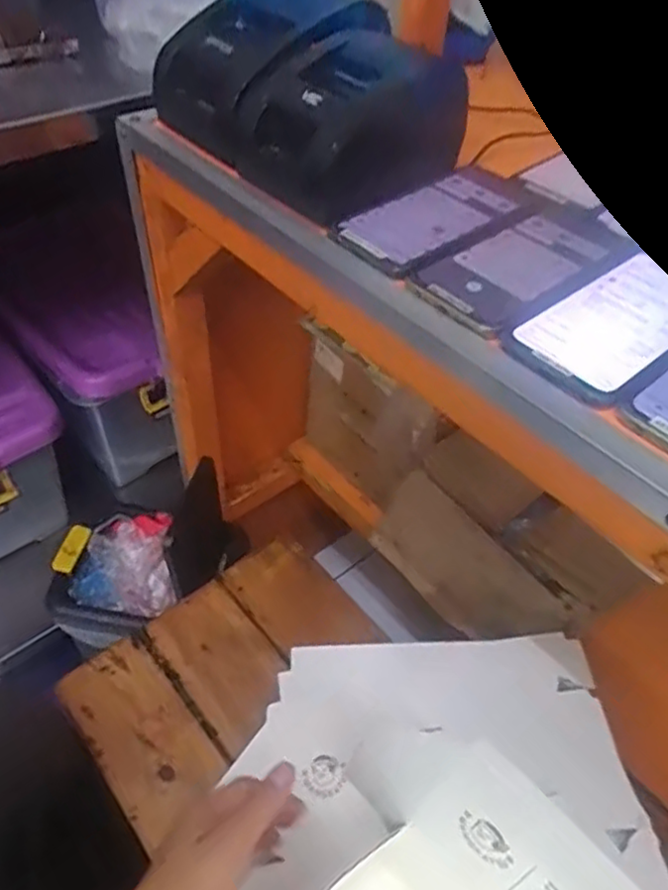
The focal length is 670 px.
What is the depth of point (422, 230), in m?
0.50
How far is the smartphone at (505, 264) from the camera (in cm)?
46.8
